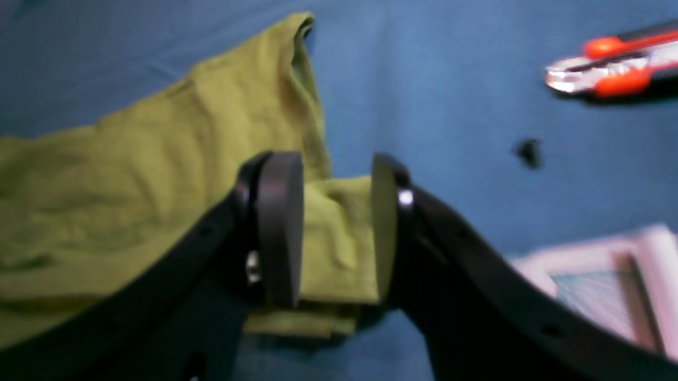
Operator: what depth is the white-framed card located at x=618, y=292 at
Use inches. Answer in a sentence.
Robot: The white-framed card located at x=618, y=292 has a depth from the camera of 6.7 inches.
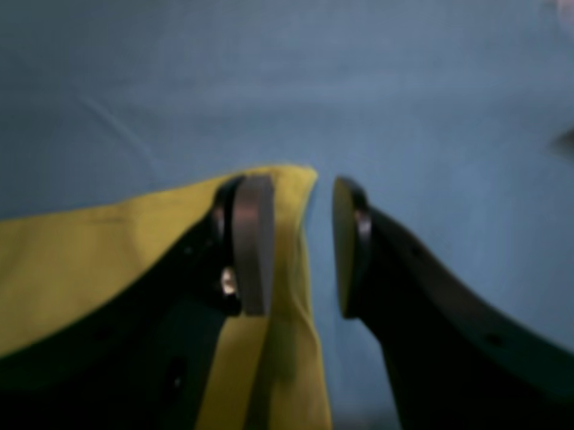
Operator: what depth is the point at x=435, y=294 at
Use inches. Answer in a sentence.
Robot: The point at x=435, y=294 has a depth from the camera of 2.5 inches.
